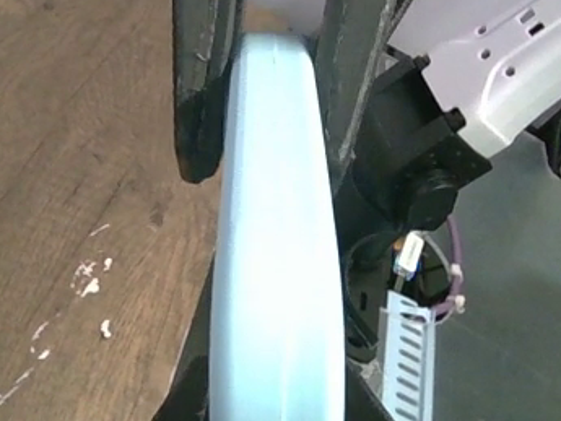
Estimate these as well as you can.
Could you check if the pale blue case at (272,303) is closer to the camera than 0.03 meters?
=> No
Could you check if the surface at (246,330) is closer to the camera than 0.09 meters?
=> Yes
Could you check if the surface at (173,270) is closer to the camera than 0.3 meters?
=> No
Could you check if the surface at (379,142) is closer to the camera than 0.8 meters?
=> Yes
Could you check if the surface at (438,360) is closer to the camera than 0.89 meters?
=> Yes
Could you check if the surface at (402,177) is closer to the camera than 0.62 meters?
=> Yes
